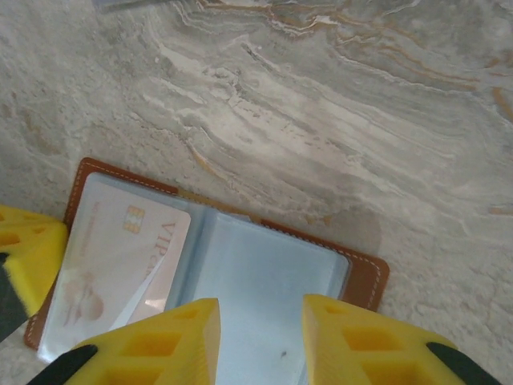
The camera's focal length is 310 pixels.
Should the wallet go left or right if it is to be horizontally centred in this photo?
Left

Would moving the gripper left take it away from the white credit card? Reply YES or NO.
NO

